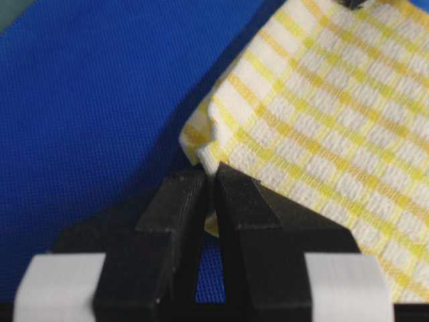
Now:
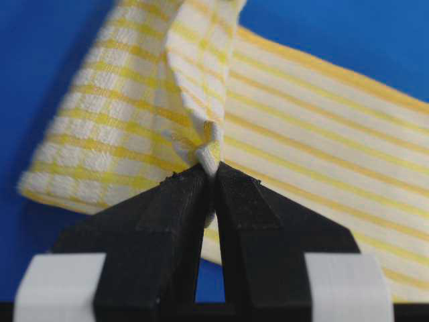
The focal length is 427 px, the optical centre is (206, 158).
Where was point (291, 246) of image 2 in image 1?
on the gripper
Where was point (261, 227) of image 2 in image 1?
on the gripper
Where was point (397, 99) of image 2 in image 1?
out of view
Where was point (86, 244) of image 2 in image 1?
on the gripper
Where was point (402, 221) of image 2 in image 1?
out of view
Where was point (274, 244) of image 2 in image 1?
on the gripper
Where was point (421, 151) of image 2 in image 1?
out of view
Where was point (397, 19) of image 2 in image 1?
out of view
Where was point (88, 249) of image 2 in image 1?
on the gripper
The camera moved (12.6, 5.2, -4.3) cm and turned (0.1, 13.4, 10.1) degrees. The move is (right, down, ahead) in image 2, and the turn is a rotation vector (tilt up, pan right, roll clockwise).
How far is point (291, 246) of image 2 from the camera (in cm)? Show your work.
In image 1: it moves with the camera, so can't triangulate
Depth by eye ~ 7.5 cm
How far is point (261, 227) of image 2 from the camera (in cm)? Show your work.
In image 1: it moves with the camera, so can't triangulate
Depth by eye ~ 8.3 cm
